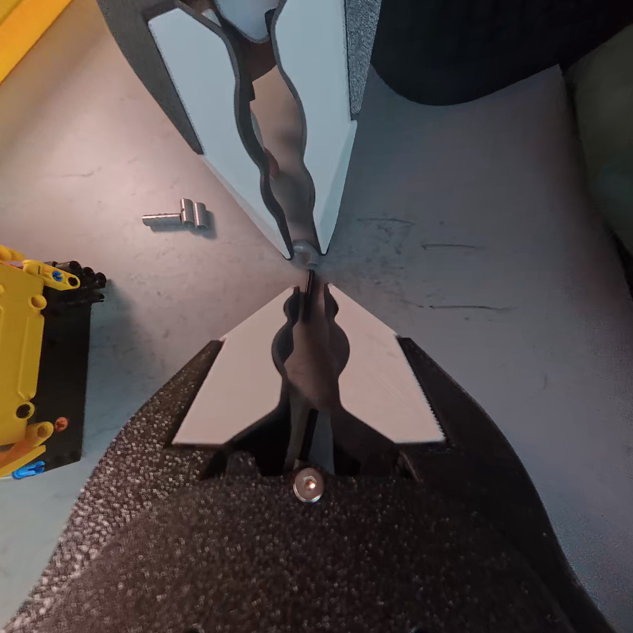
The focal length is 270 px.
<question>How far is the grey table located at (479, 342) from where the picture was taken? Answer in a sentence.</question>
<answer>It's roughly 14.3 centimetres from the lens.</answer>
<question>Quick one: the point at (59, 283) or the short axle located at (181, 217), which is farther out from the camera? Answer in a sentence.</question>
<answer>The farther one is the short axle located at (181, 217).</answer>
<question>How far does the thin black pin located at (310, 286) sit from the point at (116, 137)? Tell me briefly.</question>
<answer>18.0 centimetres</answer>
<question>Tell me which of the thin black pin located at (310, 286) and the point at (116, 137) is more distant from the lens. Answer in a sentence.</question>
<answer>The point at (116, 137) is further away.</answer>
